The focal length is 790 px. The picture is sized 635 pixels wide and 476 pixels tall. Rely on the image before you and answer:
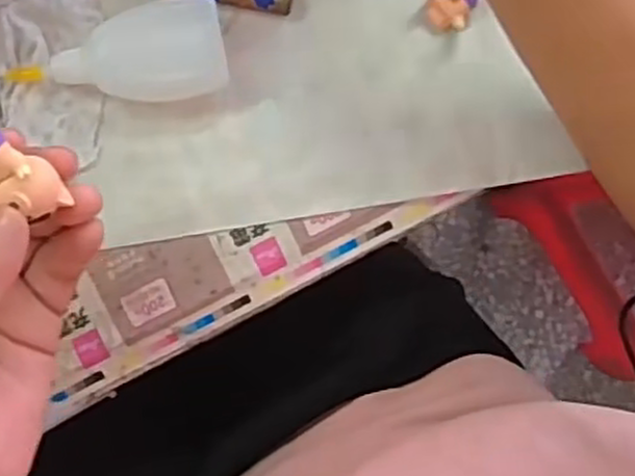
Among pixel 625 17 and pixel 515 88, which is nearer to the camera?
pixel 625 17

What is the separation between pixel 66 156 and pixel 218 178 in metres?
0.105

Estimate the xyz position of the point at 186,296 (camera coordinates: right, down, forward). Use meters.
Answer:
(-0.064, 0.029, 0.385)

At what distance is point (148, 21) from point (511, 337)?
0.856 metres

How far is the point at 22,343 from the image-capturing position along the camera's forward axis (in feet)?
1.006

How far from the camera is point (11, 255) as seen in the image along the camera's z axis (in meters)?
0.268

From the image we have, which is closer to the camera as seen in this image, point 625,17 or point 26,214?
point 26,214

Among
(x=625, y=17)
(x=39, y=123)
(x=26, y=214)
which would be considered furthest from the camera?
(x=39, y=123)

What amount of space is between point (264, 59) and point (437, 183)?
106 millimetres

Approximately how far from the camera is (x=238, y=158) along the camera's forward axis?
388 millimetres

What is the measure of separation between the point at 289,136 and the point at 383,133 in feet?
0.153

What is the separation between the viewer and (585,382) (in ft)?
3.606

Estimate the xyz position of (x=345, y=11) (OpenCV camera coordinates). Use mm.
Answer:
(14, -113, 393)

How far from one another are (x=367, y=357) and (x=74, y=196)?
0.695 ft

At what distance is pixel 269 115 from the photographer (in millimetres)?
389

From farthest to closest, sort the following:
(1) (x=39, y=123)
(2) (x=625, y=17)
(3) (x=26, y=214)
1. (1) (x=39, y=123)
2. (2) (x=625, y=17)
3. (3) (x=26, y=214)

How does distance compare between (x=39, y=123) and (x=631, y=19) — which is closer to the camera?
(x=631, y=19)

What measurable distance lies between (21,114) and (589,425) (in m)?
0.290

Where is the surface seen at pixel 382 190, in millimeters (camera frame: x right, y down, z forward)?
(32, -24, 396)

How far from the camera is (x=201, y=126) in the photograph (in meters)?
0.384

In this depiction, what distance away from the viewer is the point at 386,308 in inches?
17.53

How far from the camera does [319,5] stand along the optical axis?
0.391 metres

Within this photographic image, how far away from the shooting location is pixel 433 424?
0.404 m
